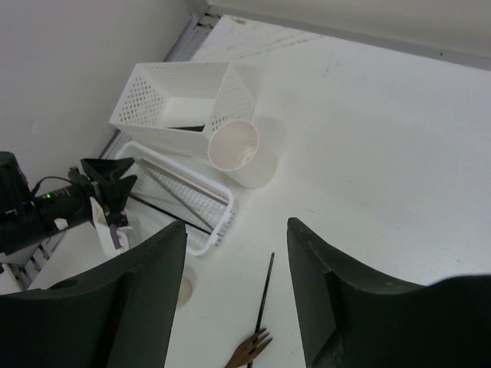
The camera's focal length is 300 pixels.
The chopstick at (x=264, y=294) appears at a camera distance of 0.397 meters.
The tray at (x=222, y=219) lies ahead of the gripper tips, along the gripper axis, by 0.152 meters.
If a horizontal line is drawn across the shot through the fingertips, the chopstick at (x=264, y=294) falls below it.
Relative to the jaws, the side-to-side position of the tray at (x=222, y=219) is 0.027 meters to the left.
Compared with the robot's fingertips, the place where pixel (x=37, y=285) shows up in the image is lower.
